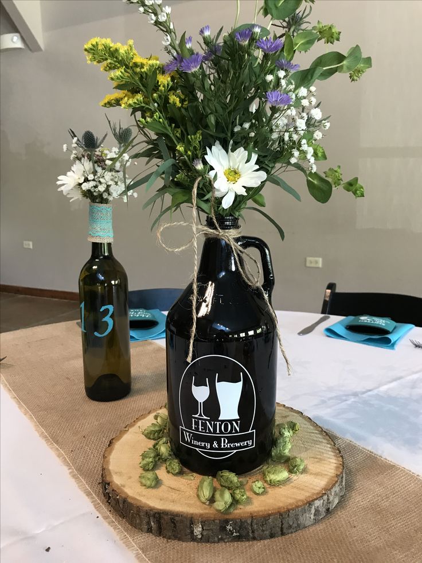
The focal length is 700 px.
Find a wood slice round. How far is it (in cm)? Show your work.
Pixel: (246, 517)
Endpoints: (104, 493), (343, 486)
Size in the image = √((343 − 104)² + (493 − 486)²) = 239 px
Real size ≈ 26.7 cm
Depth = focal length × real size / size in the image = 700 × 26.7 / 239 = 78.2 cm
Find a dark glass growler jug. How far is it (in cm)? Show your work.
Pixel: (223, 364)
Endpoints: (214, 474), (230, 217)
Size in the image = √((230 − 214)² + (474 − 217)²) = 257 px
Real size ≈ 29.5 cm
Depth = focal length × real size / size in the image = 700 × 29.5 / 257 = 80.4 cm
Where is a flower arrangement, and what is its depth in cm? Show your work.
Pixel: (97, 168)
Endpoints: (73, 201), (120, 125)
Size in the image = √((120 − 73)² + (201 − 125)²) = 89 px
Real size ≈ 12.6 cm
Depth = focal length × real size / size in the image = 700 × 12.6 / 89 = 99.1 cm
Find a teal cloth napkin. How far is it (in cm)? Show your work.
Pixel: (366, 338)
Endpoints: (324, 331), (402, 337)
Size in the image = √((402 − 324)² + (337 − 331)²) = 78 px
Real size ≈ 14.9 cm
Depth = focal length × real size / size in the image = 700 × 14.9 / 78 = 133.7 cm
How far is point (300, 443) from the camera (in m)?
0.883
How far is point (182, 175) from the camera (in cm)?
78.6
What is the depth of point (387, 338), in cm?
131.7
